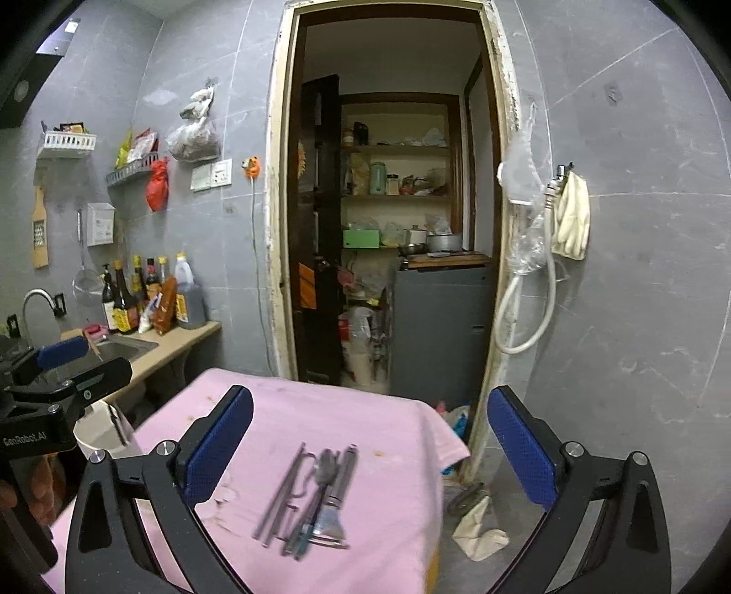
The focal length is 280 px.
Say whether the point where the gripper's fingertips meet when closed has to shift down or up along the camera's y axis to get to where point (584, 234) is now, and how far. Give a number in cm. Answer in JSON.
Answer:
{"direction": "up", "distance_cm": 20.2}

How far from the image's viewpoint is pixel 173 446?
2.41 inches

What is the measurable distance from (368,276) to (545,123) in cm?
161.6

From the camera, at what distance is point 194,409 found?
421 millimetres

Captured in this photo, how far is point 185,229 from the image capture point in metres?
0.796

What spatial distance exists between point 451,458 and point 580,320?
0.437 meters

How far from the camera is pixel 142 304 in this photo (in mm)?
794

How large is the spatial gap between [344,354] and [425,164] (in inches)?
58.14

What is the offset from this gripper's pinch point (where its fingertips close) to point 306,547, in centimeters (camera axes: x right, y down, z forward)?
(-6.8, 22.2, 8.9)

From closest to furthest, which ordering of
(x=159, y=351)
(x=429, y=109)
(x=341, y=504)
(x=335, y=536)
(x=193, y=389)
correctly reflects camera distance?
(x=335, y=536), (x=341, y=504), (x=193, y=389), (x=159, y=351), (x=429, y=109)

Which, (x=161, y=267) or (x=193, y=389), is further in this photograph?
(x=161, y=267)

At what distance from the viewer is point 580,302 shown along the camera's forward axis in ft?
1.742

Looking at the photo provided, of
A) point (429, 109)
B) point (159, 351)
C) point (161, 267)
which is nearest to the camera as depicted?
point (159, 351)

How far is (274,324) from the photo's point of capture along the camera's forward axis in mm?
867

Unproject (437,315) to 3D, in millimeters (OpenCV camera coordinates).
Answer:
(292, 30, 1157)

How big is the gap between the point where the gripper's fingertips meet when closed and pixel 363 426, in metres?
0.339

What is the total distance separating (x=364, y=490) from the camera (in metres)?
0.306

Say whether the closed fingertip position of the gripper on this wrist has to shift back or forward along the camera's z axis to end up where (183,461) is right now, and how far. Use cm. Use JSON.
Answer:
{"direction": "back", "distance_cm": 7.2}

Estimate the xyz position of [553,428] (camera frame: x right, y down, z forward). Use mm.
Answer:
(503, 324, 592)

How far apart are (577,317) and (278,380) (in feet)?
2.292

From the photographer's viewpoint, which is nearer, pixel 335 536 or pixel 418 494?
pixel 335 536

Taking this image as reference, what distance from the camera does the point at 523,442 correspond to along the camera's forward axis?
74 mm

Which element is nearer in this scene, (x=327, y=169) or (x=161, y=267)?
(x=161, y=267)

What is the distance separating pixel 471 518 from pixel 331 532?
890 millimetres

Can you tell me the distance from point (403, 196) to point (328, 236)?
664 millimetres

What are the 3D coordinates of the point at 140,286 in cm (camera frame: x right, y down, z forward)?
(-84.5, -8.4, 78.7)

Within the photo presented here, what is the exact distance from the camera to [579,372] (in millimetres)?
516
